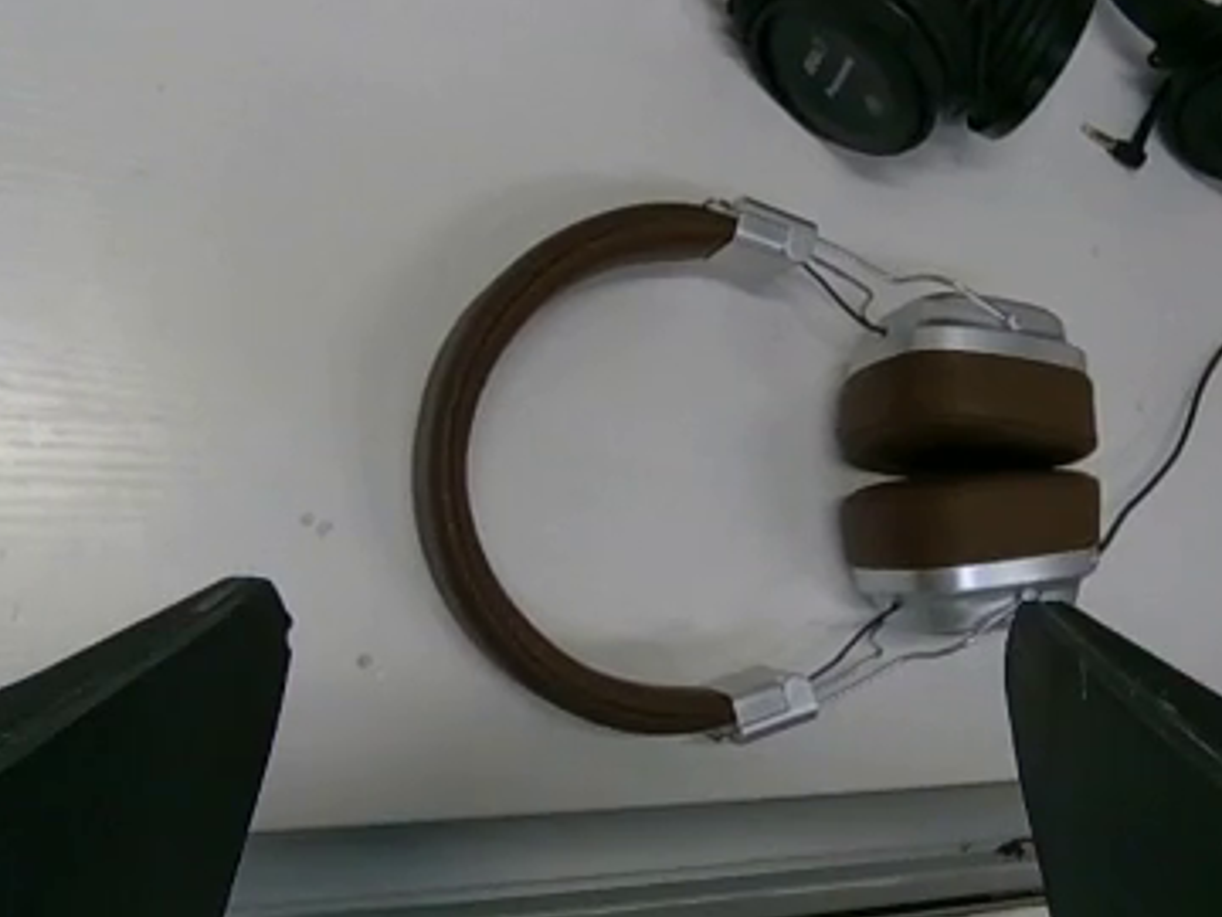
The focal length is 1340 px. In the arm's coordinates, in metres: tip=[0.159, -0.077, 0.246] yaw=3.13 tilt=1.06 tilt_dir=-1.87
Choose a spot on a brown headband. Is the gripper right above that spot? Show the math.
Brown headband: at (629, 236)
Going straight down, the gripper lands at: (276, 611)
Error right in the image ~ 0.089 m
Error up in the image ~ 0.108 m
Image right, in the arm's axes = (cos(yaw), sin(yaw)) = (cos(3.13), sin(3.13)) = (-1.000, 0.012)
Image up, in the arm's axes = (-sin(yaw), cos(yaw)) = (-0.012, -1.000)
Move = error right * image right + error up * image up = 0.089 * (-1.000, 0.012) + 0.108 * (-0.012, -1.000) = (-0.090, -0.107) m
Goal = tip + move = (0.159, -0.077) + (-0.090, -0.107) = (0.069, -0.184) m
Length of the move = sqrt((-0.090)**2 + (-0.107)**2) = 0.140 m
Lined up (within 0.02 m)? 0.140 >= 0.02, so no
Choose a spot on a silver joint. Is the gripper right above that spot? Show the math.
Silver joint: at (772, 701)
Going straight down, the gripper lands at: (276, 611)
Error right in the image ~ 0.146 m
Error up in the image ~ -0.026 m
Image right, in the arm's axes = (cos(yaw), sin(yaw)) = (cos(3.13), sin(3.13)) = (-1.000, 0.012)
Image up, in the arm's axes = (-sin(yaw), cos(yaw)) = (-0.012, -1.000)
Move = error right * image right + error up * image up = 0.146 * (-1.000, 0.012) + (-0.026) * (-0.012, -1.000) = (-0.146, 0.028) m
Goal = tip + move = (0.159, -0.077) + (-0.146, 0.028) = (0.013, -0.049) m
Length of the move = sqrt((-0.146)**2 + 0.028**2) = 0.149 m
Lined up (within 0.02 m)? 0.149 >= 0.02, so no
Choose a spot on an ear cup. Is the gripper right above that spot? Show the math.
Ear cup: at (914, 412)
Going straight down, the gripper lands at: (276, 611)
Error right in the image ~ 0.174 m
Error up in the image ~ 0.060 m
Image right, in the arm's axes = (cos(yaw), sin(yaw)) = (cos(3.13), sin(3.13)) = (-1.000, 0.012)
Image up, in the arm's axes = (-sin(yaw), cos(yaw)) = (-0.012, -1.000)
Move = error right * image right + error up * image up = 0.174 * (-1.000, 0.012) + 0.060 * (-0.012, -1.000) = (-0.175, -0.058) m
Goal = tip + move = (0.159, -0.077) + (-0.175, -0.058) = (-0.016, -0.135) m
Length of the move = sqrt((-0.175)**2 + (-0.058)**2) = 0.184 m
Lined up (within 0.02 m)? 0.184 >= 0.02, so no
